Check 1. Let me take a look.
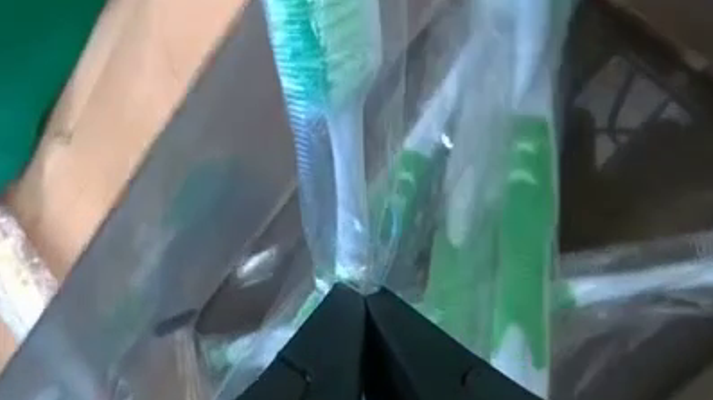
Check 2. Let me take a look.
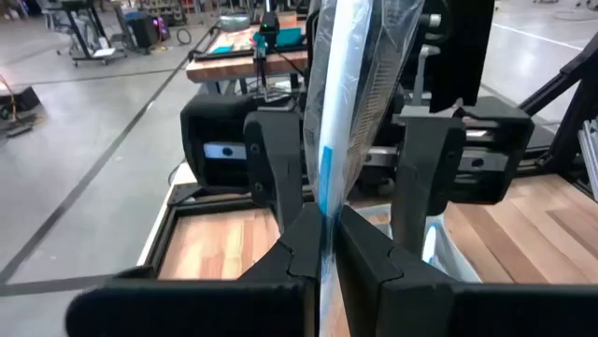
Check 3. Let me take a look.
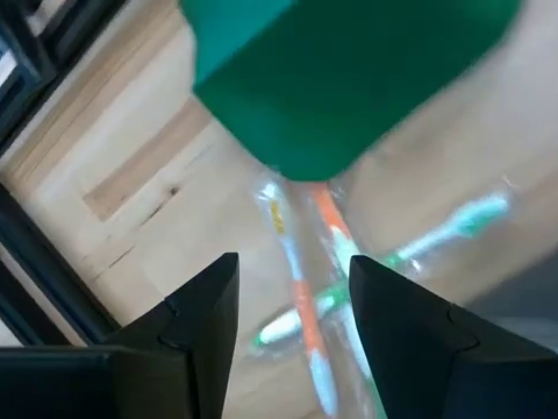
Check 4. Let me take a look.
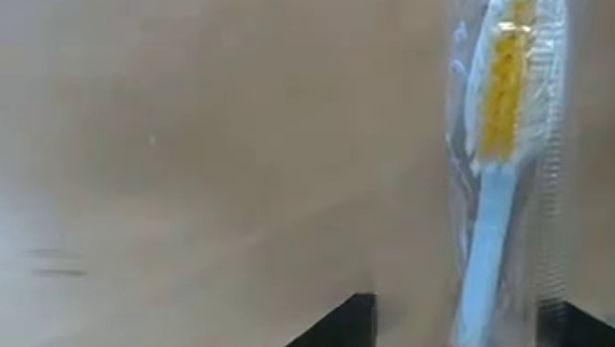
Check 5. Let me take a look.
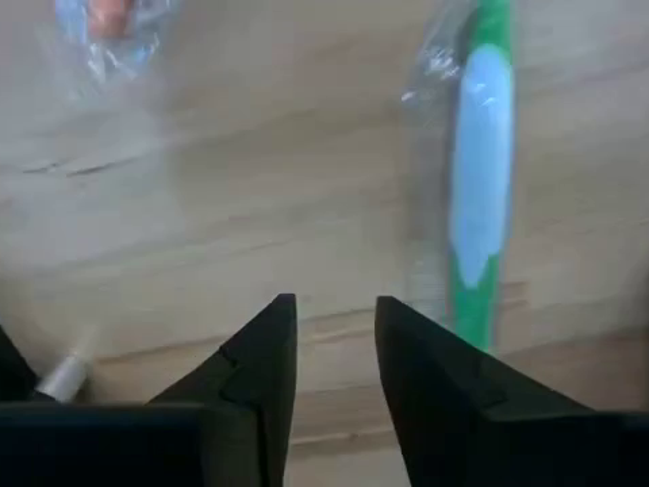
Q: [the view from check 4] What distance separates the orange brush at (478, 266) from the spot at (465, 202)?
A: About 1.3 cm.
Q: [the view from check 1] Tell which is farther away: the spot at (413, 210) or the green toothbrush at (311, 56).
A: The spot at (413, 210).
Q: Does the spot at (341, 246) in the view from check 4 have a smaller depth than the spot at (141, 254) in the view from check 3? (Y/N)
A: Y.
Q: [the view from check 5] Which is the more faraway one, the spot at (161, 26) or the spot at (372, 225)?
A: The spot at (372, 225).
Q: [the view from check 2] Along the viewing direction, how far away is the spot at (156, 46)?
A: About 544.0 cm.
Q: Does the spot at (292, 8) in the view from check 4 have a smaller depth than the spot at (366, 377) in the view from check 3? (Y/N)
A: Y.
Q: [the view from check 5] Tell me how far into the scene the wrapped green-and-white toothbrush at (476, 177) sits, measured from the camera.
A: About 11.0 cm.
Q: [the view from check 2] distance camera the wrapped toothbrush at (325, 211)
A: About 9.7 cm.
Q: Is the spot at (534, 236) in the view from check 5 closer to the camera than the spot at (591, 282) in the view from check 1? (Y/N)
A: Y.
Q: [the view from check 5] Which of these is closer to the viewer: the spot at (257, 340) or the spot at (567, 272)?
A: The spot at (257, 340).
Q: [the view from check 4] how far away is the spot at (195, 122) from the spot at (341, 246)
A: About 3.1 cm.
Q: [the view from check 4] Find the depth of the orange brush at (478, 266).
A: About 10.0 cm.
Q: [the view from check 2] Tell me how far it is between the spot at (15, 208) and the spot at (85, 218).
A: About 61.2 cm.
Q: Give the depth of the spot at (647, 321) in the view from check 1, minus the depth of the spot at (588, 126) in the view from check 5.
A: 5.2 cm.
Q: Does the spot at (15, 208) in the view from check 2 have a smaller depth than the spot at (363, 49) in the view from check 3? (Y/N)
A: N.
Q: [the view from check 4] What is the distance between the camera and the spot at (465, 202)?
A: About 9.7 cm.
